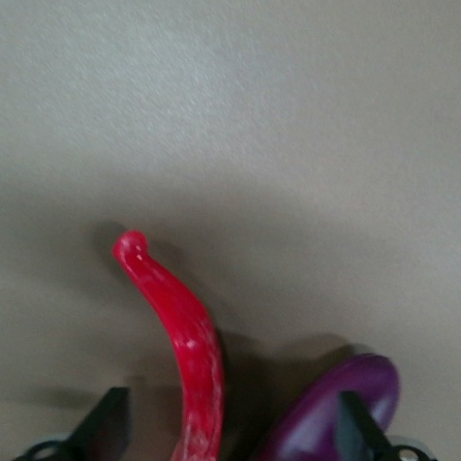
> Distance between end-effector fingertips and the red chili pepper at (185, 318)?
The gap is 4.3 cm.
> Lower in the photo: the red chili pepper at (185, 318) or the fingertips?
In the photo, the fingertips appear lower than the red chili pepper at (185, 318).
